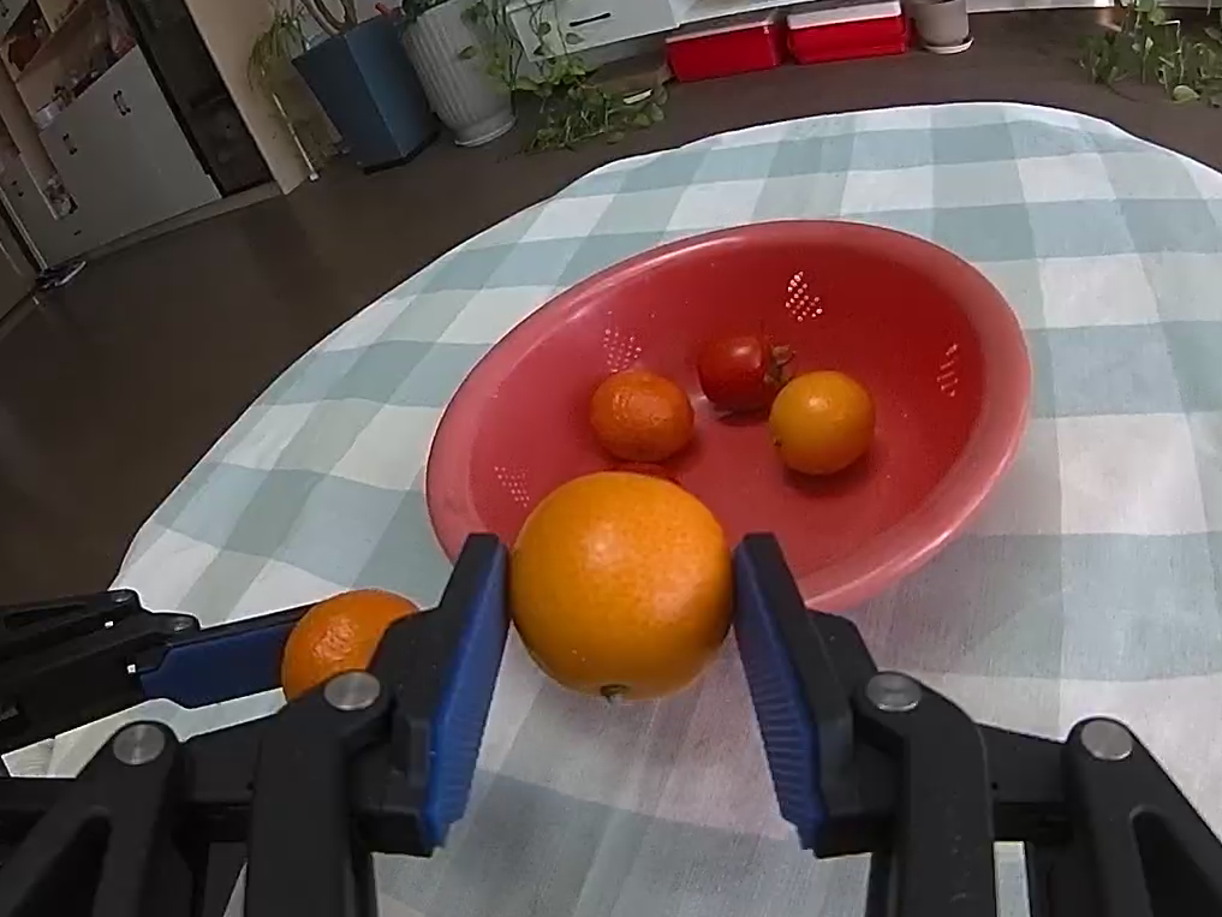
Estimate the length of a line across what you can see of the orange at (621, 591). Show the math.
Physical span ~ 3.7 cm
Endpoints: (621, 471), (621, 698)
Span in the image = 698 - 471 = 227 px
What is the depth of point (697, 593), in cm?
10.8
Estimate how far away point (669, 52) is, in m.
2.116
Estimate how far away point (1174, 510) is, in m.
0.188
